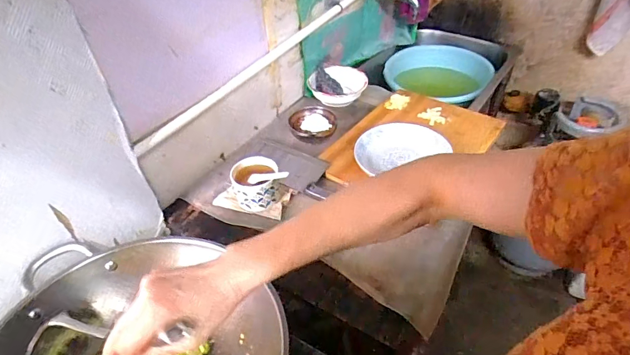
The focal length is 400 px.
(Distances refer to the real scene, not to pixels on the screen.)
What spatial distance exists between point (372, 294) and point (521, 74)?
110.5 cm

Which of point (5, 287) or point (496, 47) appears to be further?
point (496, 47)

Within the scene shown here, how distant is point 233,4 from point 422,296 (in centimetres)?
64.4

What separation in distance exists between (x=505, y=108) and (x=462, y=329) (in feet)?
3.560

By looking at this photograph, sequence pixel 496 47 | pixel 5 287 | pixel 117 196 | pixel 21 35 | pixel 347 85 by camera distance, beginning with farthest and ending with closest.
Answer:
pixel 496 47 > pixel 347 85 > pixel 117 196 > pixel 5 287 > pixel 21 35

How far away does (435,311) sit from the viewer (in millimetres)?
597

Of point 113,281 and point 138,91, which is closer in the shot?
point 113,281

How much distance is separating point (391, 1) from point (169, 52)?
29.01 inches

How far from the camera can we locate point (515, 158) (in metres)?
0.317

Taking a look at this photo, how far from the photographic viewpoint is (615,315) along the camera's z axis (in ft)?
0.624

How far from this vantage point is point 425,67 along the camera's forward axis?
4.590 ft

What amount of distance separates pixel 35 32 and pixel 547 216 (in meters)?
0.584

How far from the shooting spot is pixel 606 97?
1268 millimetres

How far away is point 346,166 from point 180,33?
15.91 inches

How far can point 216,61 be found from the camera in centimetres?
80.2

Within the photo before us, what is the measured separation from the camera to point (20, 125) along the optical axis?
1.702 feet

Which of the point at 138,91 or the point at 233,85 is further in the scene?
the point at 233,85

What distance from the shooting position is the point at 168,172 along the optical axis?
2.558 feet

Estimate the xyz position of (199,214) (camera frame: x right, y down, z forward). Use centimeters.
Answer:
(-22.2, 7.1, 77.0)

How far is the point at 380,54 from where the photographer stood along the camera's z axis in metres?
1.278

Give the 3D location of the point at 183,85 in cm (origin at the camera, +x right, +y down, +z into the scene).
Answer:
(-24.6, -17.1, 75.2)

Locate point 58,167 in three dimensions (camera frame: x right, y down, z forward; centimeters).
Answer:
(-36.7, -1.4, 57.7)

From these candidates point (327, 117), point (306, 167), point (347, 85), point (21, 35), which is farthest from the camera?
point (347, 85)
